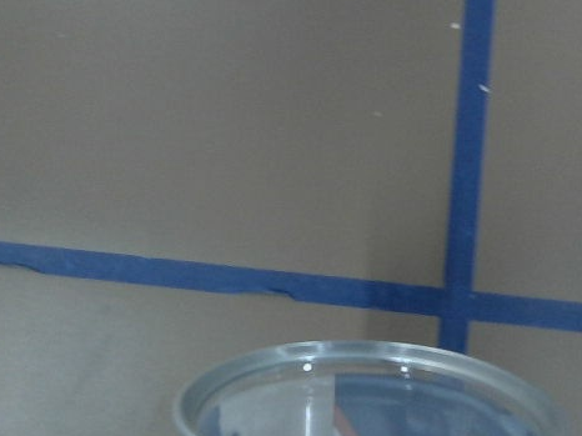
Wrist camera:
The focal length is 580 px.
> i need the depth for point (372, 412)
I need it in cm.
17.1 cm from the camera.
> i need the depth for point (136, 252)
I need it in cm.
20.8 cm from the camera.
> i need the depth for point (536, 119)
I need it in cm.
19.5 cm from the camera.
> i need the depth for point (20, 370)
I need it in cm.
21.2 cm from the camera.
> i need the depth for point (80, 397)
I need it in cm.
21.0 cm from the camera.
